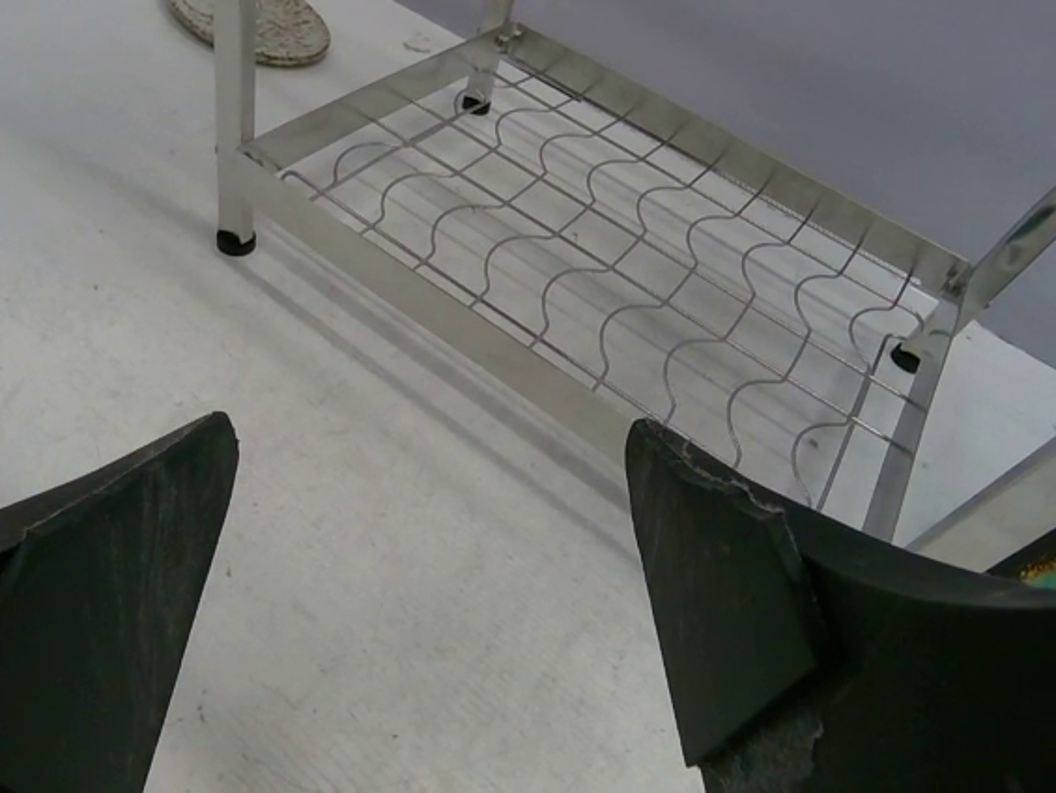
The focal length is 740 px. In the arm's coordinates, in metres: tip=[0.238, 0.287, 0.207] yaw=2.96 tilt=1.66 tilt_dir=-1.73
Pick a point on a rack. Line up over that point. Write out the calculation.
Rack: at (630, 264)
Where the gripper would land: (352, 733)
Gap right in the picture ≈ 0.158 m
Gap up in the picture ≈ 0.310 m
Picture right, in the arm's axes = (cos(yaw), sin(yaw)) = (cos(2.96), sin(2.96)) = (-0.984, 0.181)
Picture up, in the arm's axes = (-sin(yaw), cos(yaw)) = (-0.181, -0.984)
Move = gap right × picture right + gap up × picture up = 0.158 × (-0.984, 0.181) + 0.310 × (-0.181, -0.984) = (-0.212, -0.276) m
Goal = tip + move = (0.238, 0.287) + (-0.212, -0.276) = (0.026, 0.011) m
Distance to move = √((-0.212)² + (-0.276)²) = 0.348 m
Lined up to begin with (within 0.02 m)? 0.348 ≥ 0.02, so no
